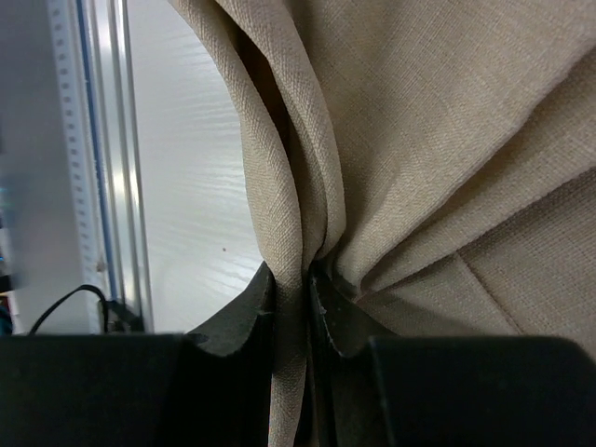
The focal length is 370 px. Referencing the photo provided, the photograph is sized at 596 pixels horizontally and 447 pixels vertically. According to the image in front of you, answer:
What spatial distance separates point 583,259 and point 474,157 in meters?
0.04

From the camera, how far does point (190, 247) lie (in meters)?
0.22

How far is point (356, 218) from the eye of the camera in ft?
0.41

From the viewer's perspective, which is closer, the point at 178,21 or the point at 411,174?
the point at 411,174

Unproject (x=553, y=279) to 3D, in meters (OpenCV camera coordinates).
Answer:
(0.070, 0.015, 0.098)

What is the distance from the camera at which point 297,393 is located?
13.6 cm

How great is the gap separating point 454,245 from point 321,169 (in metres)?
0.05

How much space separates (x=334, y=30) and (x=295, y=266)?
0.267 feet

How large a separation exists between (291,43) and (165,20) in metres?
0.12

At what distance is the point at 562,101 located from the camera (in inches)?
3.42

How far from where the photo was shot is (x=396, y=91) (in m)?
0.12

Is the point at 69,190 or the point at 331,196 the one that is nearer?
the point at 331,196

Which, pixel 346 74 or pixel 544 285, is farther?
pixel 346 74

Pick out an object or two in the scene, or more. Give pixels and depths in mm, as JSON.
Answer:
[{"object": "rail", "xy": [93, 187], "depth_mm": 298}, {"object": "cloth", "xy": [300, 233], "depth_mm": 121}]

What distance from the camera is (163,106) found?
214mm

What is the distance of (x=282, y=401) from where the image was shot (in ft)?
0.45

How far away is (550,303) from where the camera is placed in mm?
99

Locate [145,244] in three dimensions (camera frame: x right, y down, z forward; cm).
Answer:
(-10.8, 1.4, 26.0)
